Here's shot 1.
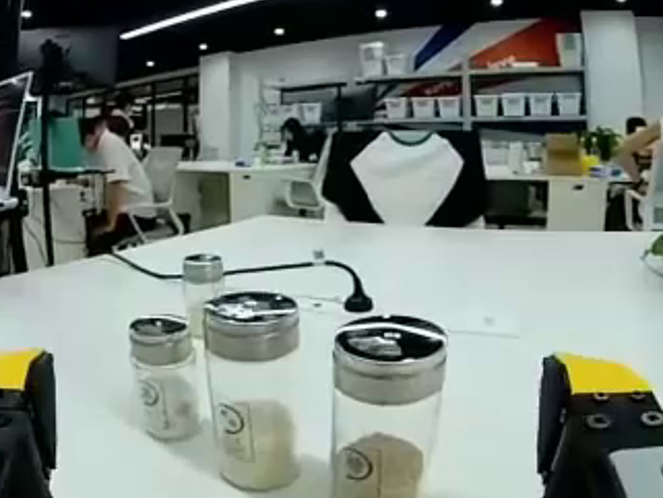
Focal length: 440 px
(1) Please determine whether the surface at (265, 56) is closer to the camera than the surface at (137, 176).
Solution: no
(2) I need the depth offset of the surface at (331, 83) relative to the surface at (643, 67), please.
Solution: 1.49 metres
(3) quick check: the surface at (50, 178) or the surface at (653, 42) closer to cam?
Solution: the surface at (50, 178)
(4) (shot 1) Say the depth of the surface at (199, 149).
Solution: 5.59 metres
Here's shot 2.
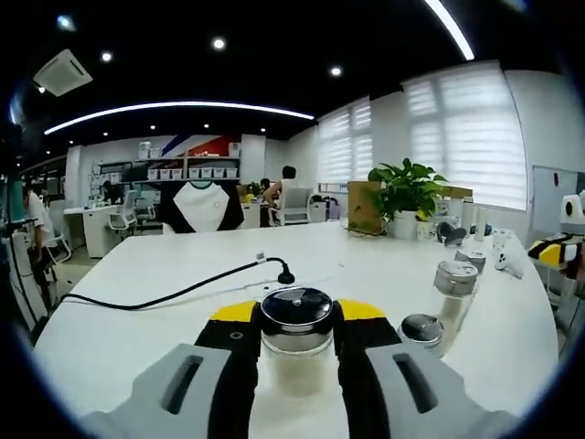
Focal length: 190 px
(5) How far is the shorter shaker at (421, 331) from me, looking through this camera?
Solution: 0.11 metres
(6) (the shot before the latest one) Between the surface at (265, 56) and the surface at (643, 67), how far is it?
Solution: 4.92 metres
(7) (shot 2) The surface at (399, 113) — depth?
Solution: 2.25 metres
